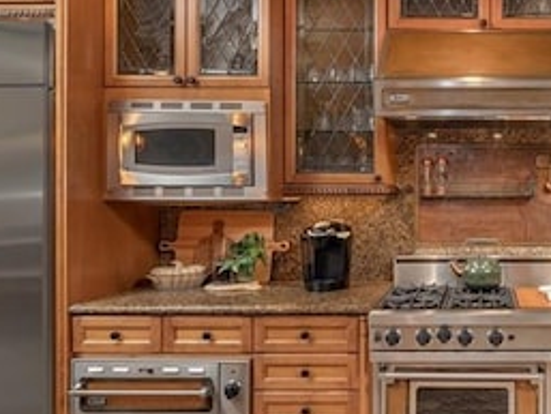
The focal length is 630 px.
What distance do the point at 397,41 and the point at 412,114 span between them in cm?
46

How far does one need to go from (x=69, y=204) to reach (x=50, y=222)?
0.10 m

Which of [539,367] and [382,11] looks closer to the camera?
[539,367]

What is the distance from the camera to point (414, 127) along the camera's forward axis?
325 cm

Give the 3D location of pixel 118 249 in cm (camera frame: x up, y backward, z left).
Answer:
(-21, -335, 71)

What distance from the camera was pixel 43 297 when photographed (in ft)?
9.75

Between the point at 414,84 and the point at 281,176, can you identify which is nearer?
the point at 414,84

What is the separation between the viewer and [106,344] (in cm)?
300

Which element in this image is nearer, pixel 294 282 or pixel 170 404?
pixel 170 404

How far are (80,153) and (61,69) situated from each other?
365 mm

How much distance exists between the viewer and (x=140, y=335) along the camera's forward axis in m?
2.98

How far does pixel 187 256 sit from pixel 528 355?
1.90 meters

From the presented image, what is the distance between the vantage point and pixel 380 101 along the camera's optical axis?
9.13 ft

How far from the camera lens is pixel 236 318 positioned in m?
2.87

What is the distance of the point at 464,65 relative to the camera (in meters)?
2.75

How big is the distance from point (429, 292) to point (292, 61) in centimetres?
136

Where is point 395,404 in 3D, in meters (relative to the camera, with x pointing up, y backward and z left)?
(-0.85, -2.68, -0.53)

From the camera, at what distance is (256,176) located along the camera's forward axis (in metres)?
3.09

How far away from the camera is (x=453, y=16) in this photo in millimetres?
3038

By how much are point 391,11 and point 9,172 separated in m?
1.85

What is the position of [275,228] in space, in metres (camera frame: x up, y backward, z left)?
(-0.12, -3.54, -0.03)
